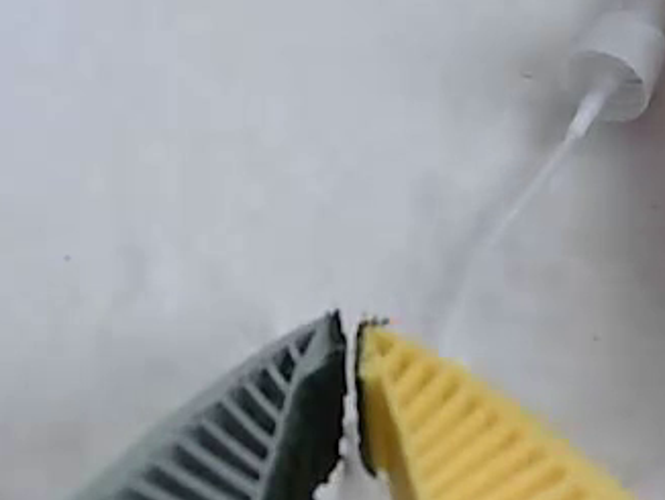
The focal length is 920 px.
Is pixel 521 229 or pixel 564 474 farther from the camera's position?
pixel 521 229

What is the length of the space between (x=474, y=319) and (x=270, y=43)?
0.337ft

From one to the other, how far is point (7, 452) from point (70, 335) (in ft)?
0.090

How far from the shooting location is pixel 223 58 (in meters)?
0.258

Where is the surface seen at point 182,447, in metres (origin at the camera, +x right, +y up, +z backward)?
(-0.017, -0.022, -0.110)

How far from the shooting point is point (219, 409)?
0.387 feet

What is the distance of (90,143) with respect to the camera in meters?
0.249

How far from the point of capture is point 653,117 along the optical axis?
0.230m

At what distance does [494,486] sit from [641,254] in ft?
0.403

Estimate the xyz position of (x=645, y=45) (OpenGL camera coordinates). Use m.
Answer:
(0.080, 0.052, -0.226)

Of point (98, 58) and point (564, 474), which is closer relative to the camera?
point (564, 474)

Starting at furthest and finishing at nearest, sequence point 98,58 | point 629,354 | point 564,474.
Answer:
point 98,58 → point 629,354 → point 564,474

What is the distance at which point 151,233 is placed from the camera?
232mm

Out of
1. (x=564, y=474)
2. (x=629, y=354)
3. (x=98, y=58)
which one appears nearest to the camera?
(x=564, y=474)

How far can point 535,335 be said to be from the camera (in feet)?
0.670

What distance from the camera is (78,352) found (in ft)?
0.716

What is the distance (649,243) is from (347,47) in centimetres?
9.9

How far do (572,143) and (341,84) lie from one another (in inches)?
2.56

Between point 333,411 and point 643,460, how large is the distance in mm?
91

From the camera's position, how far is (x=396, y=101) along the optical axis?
24.2cm

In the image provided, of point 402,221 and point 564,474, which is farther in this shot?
point 402,221

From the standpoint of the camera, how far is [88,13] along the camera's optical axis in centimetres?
27.6

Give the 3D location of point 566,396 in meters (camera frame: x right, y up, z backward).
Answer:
(0.051, -0.032, -0.201)
